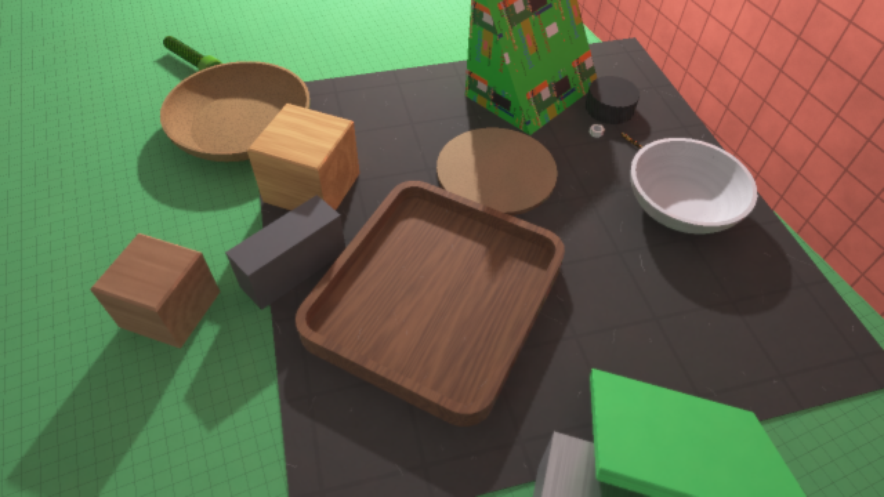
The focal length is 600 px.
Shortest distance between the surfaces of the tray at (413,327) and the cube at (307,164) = 3.2cm
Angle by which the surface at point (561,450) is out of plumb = 90°
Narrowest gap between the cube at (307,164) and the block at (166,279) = 7.5cm
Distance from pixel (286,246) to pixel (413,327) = 8.8cm
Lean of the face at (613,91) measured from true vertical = 90°
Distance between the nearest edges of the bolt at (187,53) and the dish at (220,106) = 1.1cm
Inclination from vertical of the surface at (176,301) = 0°
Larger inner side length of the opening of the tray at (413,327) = 12.7cm
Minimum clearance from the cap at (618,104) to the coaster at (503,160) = 5.9cm
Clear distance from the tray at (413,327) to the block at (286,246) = 0.7cm
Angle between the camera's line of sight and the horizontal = 52°
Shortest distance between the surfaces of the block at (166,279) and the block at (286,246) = 1.2cm
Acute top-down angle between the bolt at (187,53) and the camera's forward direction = 52°
